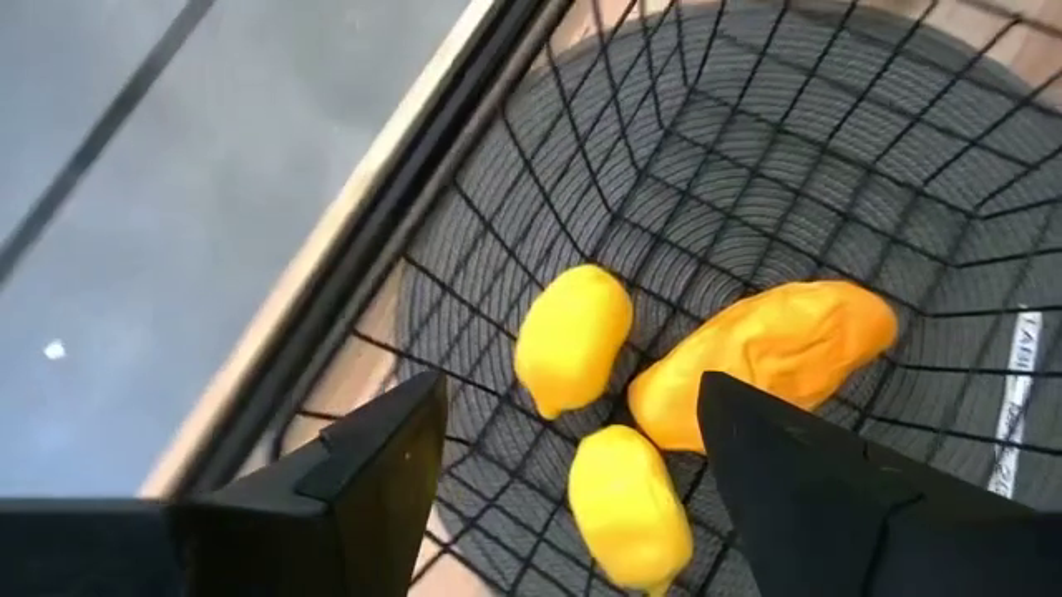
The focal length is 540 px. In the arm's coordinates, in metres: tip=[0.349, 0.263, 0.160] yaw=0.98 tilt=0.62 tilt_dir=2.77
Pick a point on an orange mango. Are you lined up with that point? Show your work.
Orange mango: at (764, 359)
Spot straight below the gripper: (606, 423)
Gap right in the image ≈ 0.067 m
Gap up in the image ≈ 0.024 m
Image right, in the arm's axes = (cos(yaw), sin(yaw)) = (cos(0.98), sin(0.98)) = (0.557, 0.830)
Image up, in the arm's axes = (-sin(yaw), cos(yaw)) = (-0.830, 0.557)
Move = gap right · image right + gap up · image up = 0.067 · (0.557, 0.830) + 0.024 · (-0.830, 0.557) = (0.017, 0.069) m
Target = tip + move = (0.349, 0.263) + (0.017, 0.069) = (0.366, 0.332) m
Length of the move = √(0.017² + 0.069²) = 0.071 m
Lined up (within 0.02 m)? 0.071 ≥ 0.02, so no
